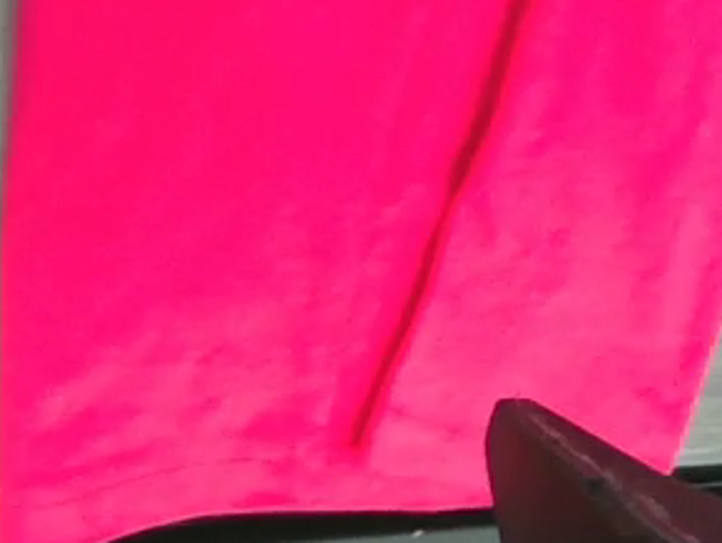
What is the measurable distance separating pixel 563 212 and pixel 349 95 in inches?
3.07

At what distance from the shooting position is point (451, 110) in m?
0.260

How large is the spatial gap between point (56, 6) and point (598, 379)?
202 millimetres

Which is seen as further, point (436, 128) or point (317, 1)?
point (436, 128)

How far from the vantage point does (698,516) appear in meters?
0.101

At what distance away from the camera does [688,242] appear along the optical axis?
0.311m

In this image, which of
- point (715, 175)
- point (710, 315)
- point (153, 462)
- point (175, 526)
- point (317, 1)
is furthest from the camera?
point (710, 315)

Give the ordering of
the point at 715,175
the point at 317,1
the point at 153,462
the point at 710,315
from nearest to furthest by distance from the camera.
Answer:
the point at 317,1
the point at 153,462
the point at 715,175
the point at 710,315

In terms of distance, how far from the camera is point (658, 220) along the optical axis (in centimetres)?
30.3

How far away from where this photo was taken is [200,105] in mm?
231

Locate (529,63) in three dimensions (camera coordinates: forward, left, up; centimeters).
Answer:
(26.0, -4.3, 5.3)

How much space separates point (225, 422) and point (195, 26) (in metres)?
0.108

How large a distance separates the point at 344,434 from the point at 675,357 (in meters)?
0.115

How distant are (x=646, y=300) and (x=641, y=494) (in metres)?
0.216

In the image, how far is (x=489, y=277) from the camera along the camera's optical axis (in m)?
0.285

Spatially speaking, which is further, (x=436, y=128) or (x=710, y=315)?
(x=710, y=315)

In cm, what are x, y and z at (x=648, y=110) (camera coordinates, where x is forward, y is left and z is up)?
(28.4, -7.9, 4.5)

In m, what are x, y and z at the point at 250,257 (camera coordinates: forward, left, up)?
(0.252, 0.029, 0.004)

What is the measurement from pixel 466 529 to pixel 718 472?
4.17 inches

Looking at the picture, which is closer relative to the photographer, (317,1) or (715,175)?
(317,1)

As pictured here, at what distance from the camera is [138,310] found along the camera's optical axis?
24.4cm

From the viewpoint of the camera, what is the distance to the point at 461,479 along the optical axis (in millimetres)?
313

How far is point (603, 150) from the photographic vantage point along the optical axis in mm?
284
